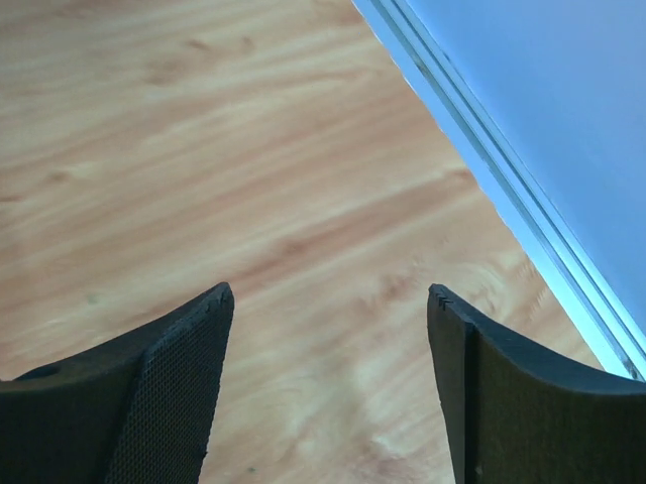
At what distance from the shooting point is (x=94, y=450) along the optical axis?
0.225 feet

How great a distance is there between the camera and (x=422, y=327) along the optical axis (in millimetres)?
275

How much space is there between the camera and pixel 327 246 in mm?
289

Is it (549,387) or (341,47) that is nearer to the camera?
(549,387)

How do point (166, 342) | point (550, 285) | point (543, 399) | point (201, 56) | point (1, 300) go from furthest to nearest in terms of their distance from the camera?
point (201, 56) → point (550, 285) → point (1, 300) → point (166, 342) → point (543, 399)

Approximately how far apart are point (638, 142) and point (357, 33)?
0.228 meters

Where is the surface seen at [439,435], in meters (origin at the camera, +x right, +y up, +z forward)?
(0.069, -0.114, 0.253)

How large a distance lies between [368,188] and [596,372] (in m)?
0.242

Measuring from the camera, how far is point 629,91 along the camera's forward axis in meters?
0.275

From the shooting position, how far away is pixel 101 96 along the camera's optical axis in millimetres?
314

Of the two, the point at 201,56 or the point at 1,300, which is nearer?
the point at 1,300

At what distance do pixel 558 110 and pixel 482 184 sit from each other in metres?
0.088

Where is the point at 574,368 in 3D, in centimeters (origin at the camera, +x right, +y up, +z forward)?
(4.6, -2.3, 7.6)

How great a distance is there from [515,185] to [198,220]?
0.848ft

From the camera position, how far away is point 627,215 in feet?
1.033

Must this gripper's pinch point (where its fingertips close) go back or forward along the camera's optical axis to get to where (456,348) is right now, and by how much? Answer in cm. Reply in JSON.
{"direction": "back", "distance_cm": 4.3}

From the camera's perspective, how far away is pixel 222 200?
29.4 centimetres

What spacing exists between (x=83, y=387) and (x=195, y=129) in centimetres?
27.1

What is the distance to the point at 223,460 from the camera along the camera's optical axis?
24.0 centimetres

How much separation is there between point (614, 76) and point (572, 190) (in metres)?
0.099

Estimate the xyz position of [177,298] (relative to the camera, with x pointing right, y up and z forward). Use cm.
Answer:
(-8.8, -3.4, 26.8)

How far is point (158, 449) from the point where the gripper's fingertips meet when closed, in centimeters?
7.3

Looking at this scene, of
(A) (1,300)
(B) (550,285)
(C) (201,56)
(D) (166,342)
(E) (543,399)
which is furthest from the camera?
(C) (201,56)

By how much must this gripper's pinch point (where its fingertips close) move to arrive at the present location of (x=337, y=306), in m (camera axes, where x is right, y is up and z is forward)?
(0.007, -0.022, 0.126)

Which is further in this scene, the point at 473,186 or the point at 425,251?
the point at 473,186

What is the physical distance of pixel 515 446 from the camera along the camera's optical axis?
0.228 ft

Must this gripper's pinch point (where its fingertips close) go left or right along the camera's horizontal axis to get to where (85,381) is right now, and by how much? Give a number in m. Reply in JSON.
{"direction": "left", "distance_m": 0.040}
